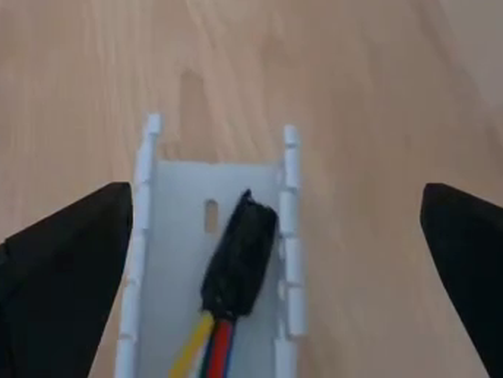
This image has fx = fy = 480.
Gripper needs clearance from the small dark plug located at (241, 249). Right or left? right
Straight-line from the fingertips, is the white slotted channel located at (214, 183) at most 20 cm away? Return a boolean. true
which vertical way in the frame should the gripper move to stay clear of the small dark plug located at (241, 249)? up
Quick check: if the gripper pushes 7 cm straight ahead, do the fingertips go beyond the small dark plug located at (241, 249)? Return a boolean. true
